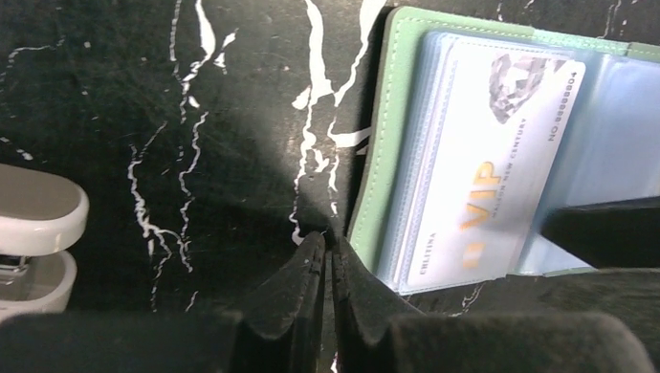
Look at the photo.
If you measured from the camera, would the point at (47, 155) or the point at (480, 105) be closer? the point at (47, 155)
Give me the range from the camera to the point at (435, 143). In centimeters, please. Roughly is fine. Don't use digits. thirteen centimetres
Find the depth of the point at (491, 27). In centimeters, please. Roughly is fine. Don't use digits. fourteen centimetres
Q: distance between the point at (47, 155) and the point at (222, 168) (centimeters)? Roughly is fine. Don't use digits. five centimetres
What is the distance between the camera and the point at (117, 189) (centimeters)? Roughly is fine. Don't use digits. twelve centimetres
